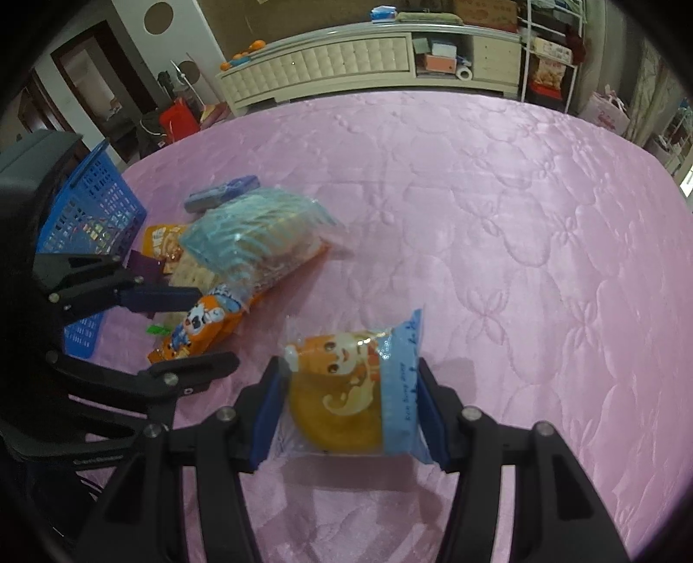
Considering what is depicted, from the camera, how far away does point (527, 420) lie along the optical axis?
11.1 centimetres

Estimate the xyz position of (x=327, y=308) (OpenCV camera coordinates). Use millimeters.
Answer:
(-13, 9, 166)

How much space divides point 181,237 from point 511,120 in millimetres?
357

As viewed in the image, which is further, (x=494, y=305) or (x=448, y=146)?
(x=448, y=146)

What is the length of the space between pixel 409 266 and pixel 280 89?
5.094 ft

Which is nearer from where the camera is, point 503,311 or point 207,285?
point 503,311

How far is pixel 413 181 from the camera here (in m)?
0.198

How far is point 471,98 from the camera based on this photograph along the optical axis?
0.249 meters

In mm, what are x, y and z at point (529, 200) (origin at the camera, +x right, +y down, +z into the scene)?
(146, -76, 169)

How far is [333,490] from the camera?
0.119m

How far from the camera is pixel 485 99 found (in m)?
0.245

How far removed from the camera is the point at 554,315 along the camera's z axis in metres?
0.131

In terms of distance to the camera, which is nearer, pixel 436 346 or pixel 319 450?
pixel 319 450

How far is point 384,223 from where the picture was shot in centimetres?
18.5

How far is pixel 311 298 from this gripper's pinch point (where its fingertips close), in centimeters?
6.0

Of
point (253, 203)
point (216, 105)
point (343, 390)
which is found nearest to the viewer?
point (343, 390)

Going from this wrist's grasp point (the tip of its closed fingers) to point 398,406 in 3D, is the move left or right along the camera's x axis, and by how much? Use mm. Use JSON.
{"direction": "right", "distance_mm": 19}

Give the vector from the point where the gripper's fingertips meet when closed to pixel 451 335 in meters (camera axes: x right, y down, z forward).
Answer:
(0.058, -0.013, 0.014)

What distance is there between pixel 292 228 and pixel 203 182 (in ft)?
0.675

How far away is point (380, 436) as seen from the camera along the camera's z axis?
0.099 metres

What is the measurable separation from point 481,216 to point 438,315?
0.086 meters

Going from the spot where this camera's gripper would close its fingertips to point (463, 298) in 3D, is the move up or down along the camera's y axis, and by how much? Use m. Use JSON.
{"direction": "up", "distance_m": 0.034}

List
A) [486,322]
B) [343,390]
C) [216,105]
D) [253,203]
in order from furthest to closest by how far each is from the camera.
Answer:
[216,105] → [253,203] → [486,322] → [343,390]

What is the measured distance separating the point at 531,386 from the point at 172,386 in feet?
0.616

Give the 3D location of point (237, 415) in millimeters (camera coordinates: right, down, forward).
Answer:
(-36, 39, 75)

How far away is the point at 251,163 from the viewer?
26.2cm

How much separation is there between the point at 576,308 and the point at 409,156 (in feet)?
0.607
